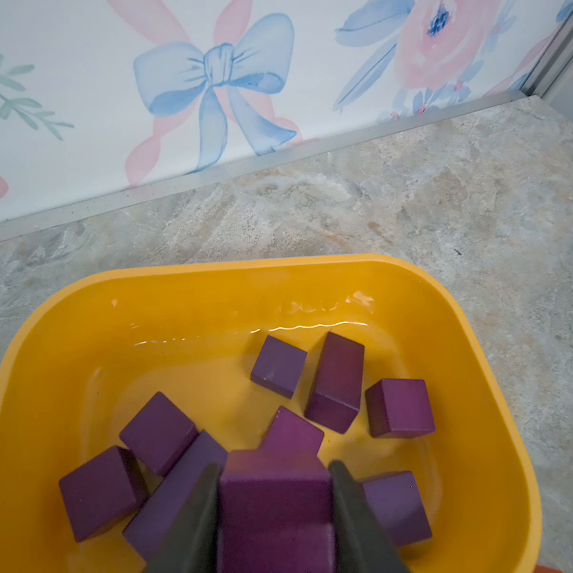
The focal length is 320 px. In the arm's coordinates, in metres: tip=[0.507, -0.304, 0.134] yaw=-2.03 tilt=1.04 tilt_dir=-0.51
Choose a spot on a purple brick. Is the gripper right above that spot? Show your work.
Purple brick: at (275, 492)
Going straight down, the gripper lands at: (276, 472)
Error right in the image ≈ -0.002 m
Error up in the image ≈ -0.005 m
Image right, in the arm's axes = (cos(yaw), sin(yaw)) = (cos(-2.03), sin(-2.03)) = (-0.443, -0.896)
Image up, in the arm's axes = (-sin(yaw), cos(yaw)) = (0.896, -0.443)
Move = error right · image right + error up · image up = -0.002 · (-0.443, -0.896) + (-0.005) · (0.896, -0.443) = (-0.004, 0.004) m
Target = tip + move = (0.507, -0.304) + (-0.004, 0.004) = (0.503, -0.300) m
Distance to move = √((-0.004)² + 0.004²) = 0.006 m
Lined up (within 0.02 m)? 0.006 < 0.02, so yes
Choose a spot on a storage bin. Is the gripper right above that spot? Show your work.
Storage bin: at (32, 376)
Going straight down, the gripper lands at: (276, 472)
Error right in the image ≈ -0.117 m
Error up in the image ≈ 0.044 m
Image right, in the arm's axes = (cos(yaw), sin(yaw)) = (cos(-2.03), sin(-2.03)) = (-0.443, -0.896)
Image up, in the arm's axes = (-sin(yaw), cos(yaw)) = (0.896, -0.443)
Move = error right · image right + error up · image up = -0.117 · (-0.443, -0.896) + 0.044 · (0.896, -0.443) = (0.091, 0.085) m
Target = tip + move = (0.507, -0.304) + (0.091, 0.085) = (0.598, -0.219) m
Distance to move = √(0.091² + 0.085²) = 0.125 m
Lined up (within 0.02 m)? 0.125 ≥ 0.02, so no
